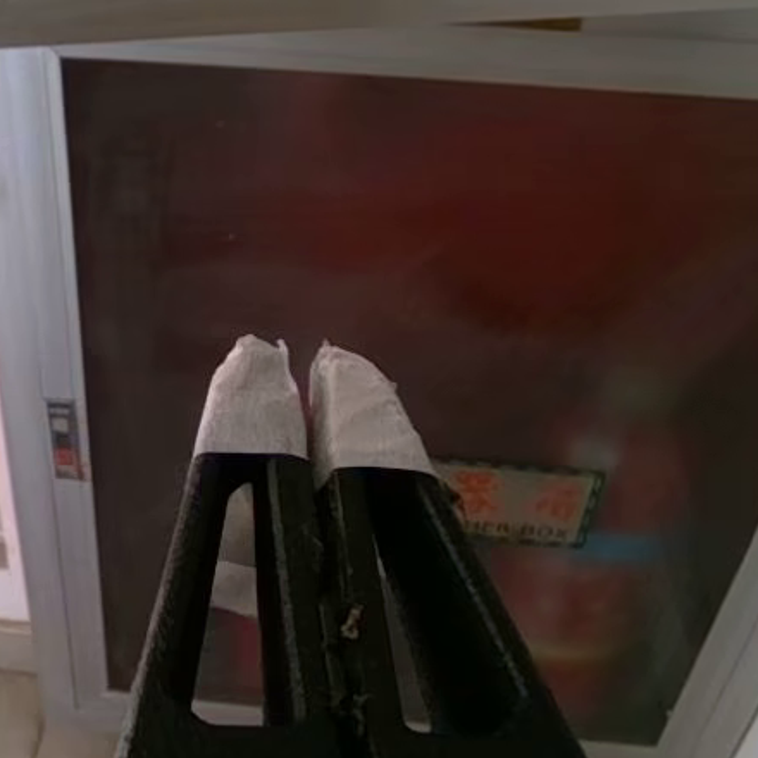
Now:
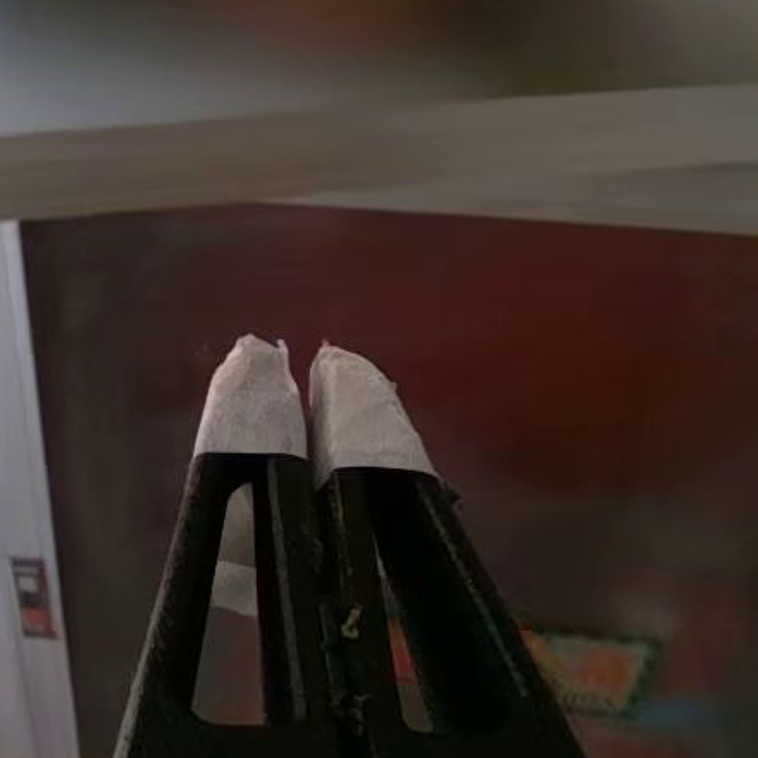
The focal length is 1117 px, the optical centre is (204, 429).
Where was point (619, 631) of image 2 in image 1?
[568, 464]
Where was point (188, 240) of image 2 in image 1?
[205, 107]
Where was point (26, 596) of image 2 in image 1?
[59, 437]
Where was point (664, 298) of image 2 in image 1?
[597, 155]
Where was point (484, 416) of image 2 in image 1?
[452, 264]
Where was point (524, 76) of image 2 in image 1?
out of view
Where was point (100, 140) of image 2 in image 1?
out of view
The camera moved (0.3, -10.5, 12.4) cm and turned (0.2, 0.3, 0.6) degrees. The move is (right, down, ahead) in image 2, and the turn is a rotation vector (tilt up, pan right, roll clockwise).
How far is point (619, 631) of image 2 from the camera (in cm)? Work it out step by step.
Same point in image 1: (568, 464)
Lens distortion: small
Without the rotation = (568, 464) rotated by (-0.2, -0.3, -0.6) degrees = (562, 464)
Parallax in y = 464 - 631 = -167 px
Pixels from centre = 464 - 429 = 35 px
Depth = (focal length · move down - pixels from centre · move ahead) / parallax = (1117 · (-10.5) - 35 · 12.4) / (-167) = (-11728.5 - 434) / (-167) = -12162.5 / (-167) = 72.8 cm
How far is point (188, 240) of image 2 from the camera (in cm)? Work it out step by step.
Same point in image 1: (205, 107)
Lens distortion: small
Without the rotation = (205, 107) rotated by (-0.2, -0.3, -0.6) degrees = (196, 111)
Parallax in y = 111 - 240 = -129 px
Pixels from centre = 111 - 429 = -318 px
Depth = (focal length · move down - pixels from centre · move ahead) / parallax = (1117 · (-10.5) - (-318) · 12.4) / (-129) = (-11728.5 - (-3943.2)) / (-129) = -7785.3 / (-129) = 60.4 cm
